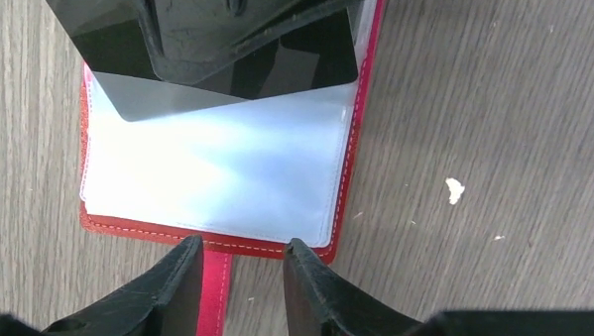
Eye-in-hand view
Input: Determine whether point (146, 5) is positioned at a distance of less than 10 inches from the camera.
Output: Yes
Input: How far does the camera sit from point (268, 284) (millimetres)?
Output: 177 millimetres
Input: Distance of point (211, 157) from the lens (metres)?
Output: 0.153 metres
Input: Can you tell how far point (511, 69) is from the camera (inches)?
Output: 6.4 inches
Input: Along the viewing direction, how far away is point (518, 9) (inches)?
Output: 6.2 inches
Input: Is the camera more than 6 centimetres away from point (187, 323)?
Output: Yes
